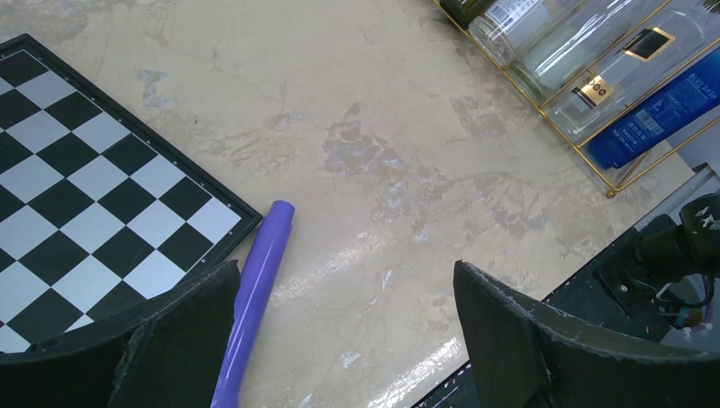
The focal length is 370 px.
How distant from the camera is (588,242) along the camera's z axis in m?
0.505

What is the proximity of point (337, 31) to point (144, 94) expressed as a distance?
0.279 m

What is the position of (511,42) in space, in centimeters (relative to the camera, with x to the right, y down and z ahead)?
(21.7, -24.4, 53.8)

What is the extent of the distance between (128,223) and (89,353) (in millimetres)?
314

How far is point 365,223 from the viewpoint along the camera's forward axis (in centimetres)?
42.0

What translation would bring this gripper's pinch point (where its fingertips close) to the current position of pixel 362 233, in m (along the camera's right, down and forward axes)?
(0.004, 0.005, 0.266)

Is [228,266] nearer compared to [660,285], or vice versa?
[228,266]

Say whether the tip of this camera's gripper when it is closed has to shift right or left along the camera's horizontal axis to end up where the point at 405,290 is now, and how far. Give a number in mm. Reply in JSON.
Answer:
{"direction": "right", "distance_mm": 52}

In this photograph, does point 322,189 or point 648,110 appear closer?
point 322,189

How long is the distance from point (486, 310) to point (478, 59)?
22.92 inches

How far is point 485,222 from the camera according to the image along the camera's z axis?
1.538ft

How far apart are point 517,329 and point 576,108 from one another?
0.541 meters

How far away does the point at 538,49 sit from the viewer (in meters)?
0.558

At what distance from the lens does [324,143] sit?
45.0 centimetres

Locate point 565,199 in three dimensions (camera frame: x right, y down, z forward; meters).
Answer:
(0.290, -0.011, 0.526)

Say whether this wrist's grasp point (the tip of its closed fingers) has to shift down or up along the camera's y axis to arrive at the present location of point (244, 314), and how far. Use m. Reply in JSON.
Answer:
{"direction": "down", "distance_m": 0.068}

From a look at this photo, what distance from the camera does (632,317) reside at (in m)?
0.459

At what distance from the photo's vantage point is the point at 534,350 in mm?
82

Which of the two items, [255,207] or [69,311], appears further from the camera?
[255,207]

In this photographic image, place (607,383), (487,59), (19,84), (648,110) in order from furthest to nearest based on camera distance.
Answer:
(487,59), (648,110), (19,84), (607,383)

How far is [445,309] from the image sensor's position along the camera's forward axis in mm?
405

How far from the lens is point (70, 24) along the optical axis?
1.374 feet

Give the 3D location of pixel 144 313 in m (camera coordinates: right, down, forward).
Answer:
(-0.054, 0.026, 0.089)

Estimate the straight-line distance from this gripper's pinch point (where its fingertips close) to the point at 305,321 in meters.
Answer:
0.234

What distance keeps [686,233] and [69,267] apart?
0.648m

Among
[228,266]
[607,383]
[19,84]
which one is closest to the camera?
[607,383]

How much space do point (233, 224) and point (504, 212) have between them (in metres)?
0.340
